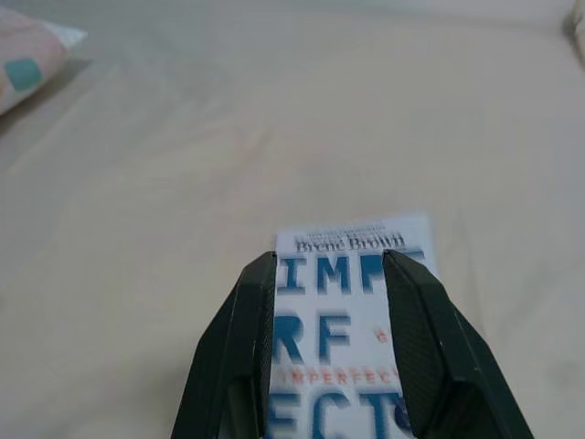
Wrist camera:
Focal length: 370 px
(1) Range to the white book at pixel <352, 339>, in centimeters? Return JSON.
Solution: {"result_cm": 28.0}
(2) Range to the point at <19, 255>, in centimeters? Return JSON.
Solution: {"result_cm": 35.7}
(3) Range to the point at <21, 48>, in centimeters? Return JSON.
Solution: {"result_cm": 48.1}
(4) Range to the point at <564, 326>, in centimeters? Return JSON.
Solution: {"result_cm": 30.7}
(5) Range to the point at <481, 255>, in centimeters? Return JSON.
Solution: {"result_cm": 35.7}
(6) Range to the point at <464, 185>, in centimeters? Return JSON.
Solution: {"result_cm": 43.0}
